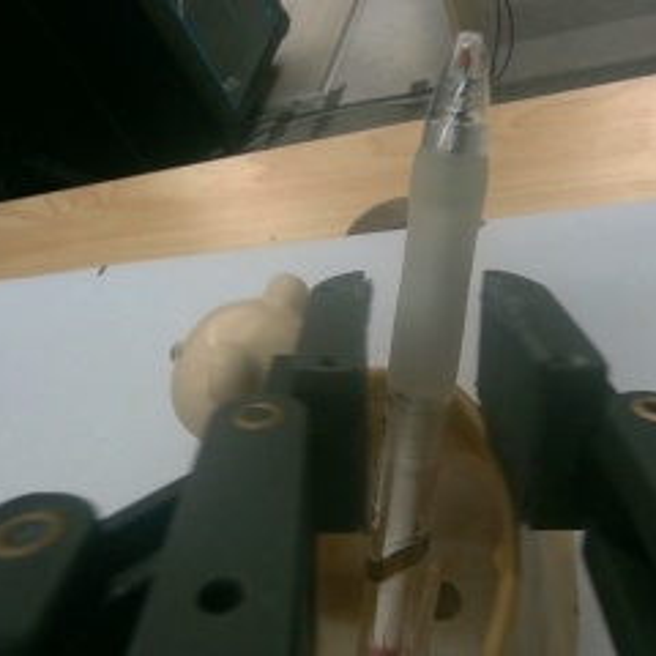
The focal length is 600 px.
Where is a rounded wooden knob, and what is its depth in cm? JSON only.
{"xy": [225, 351], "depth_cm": 9.3}
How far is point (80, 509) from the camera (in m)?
0.063
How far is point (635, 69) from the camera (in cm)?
119.1
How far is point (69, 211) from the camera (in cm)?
40.4
